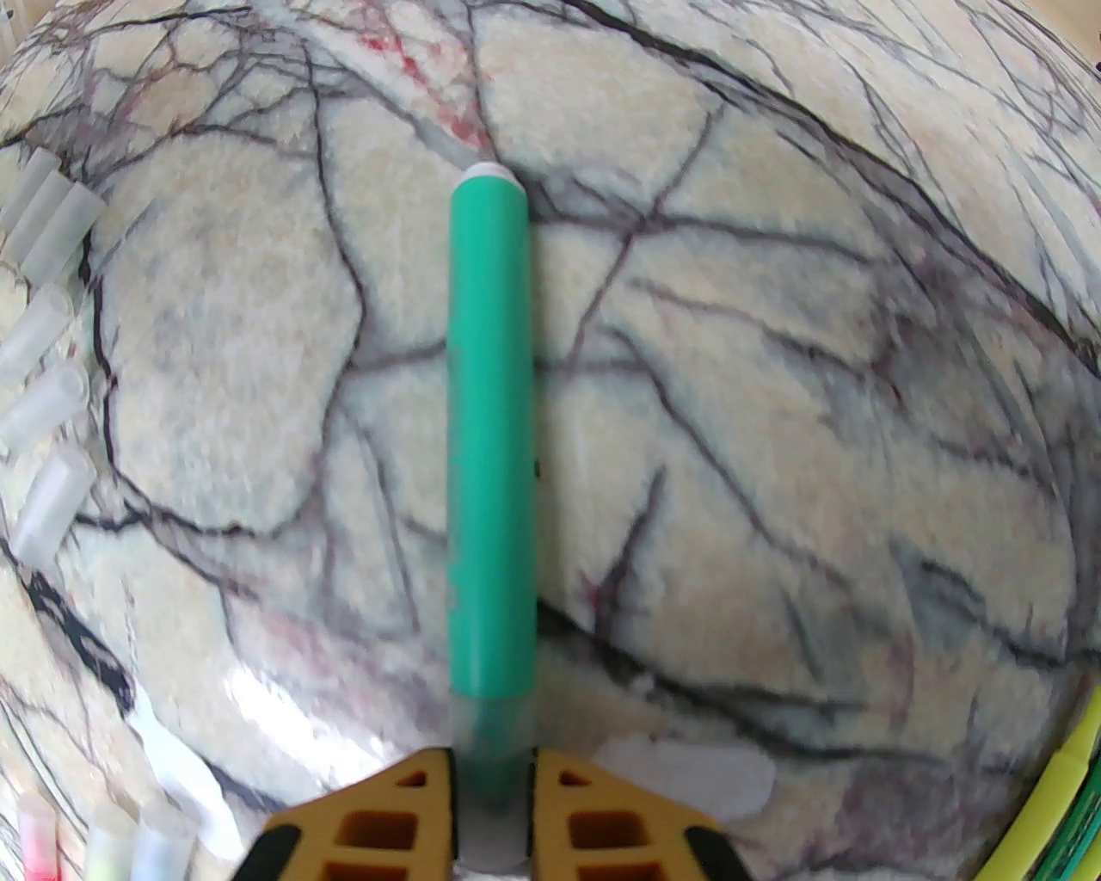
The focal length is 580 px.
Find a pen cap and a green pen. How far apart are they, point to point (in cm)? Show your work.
Pen cap: pixel (63, 482), depth ≈ 11.8 cm
Green pen: pixel (491, 374), depth ≈ 9.6 cm
Offset in the image plane ≈ 11.5 cm
Depth offset = 11.8 - 9.6 = 2.2 cm
Straight-line distance = √(offset in the image plane² + depth offset²) = √(11.5² + 2.2²) = 11.7 cm
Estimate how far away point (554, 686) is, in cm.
9.8
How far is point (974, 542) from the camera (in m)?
0.085
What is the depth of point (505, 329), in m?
0.097
